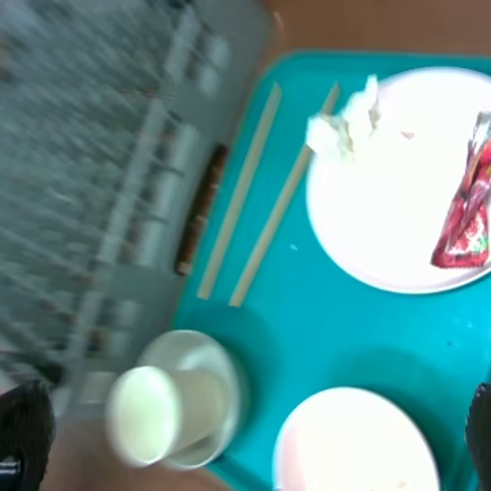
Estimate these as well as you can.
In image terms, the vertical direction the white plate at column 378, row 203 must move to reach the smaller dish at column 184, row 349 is down.
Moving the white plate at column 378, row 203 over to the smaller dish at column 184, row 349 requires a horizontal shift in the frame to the left.
